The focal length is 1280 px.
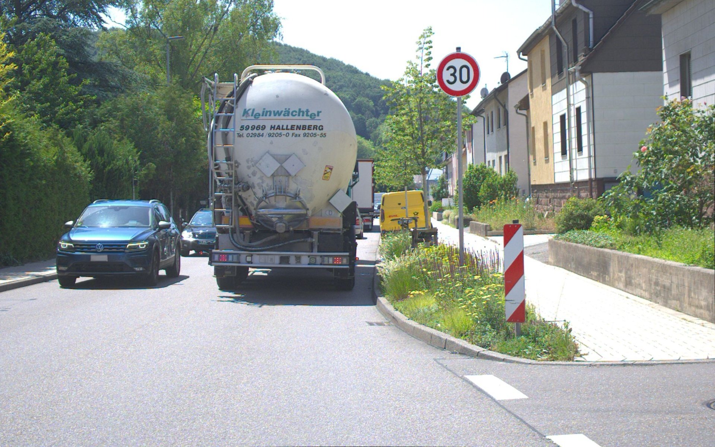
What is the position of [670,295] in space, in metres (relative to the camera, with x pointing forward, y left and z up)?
(16.98, -4.20, -1.02)

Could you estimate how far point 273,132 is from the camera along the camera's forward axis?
2061cm

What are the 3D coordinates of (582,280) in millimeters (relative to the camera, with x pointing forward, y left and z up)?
(22943, -4093, -1092)

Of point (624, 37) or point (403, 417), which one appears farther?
point (624, 37)

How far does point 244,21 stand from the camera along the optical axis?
68.0 m

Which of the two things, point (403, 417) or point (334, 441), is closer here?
point (334, 441)

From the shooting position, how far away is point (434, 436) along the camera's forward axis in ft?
27.6

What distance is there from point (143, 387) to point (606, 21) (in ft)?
99.1

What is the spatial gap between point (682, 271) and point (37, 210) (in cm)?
1830

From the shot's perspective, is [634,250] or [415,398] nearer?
[415,398]

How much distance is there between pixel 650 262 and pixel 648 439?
1065 centimetres

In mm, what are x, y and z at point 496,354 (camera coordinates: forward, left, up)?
(12587, -1394, -1327)

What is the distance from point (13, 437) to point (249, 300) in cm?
1253

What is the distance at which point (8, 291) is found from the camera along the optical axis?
73.0ft

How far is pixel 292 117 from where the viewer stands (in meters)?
20.6

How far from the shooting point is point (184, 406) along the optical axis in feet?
31.9

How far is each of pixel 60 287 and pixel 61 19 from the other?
1212 inches

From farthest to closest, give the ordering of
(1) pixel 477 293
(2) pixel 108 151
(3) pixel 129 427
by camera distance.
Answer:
(2) pixel 108 151 > (1) pixel 477 293 > (3) pixel 129 427

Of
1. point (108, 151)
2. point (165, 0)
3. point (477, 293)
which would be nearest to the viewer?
point (477, 293)

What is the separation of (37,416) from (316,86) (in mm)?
12249

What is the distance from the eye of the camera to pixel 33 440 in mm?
8319

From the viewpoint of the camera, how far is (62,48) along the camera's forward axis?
169ft

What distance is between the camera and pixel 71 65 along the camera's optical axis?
2017 inches
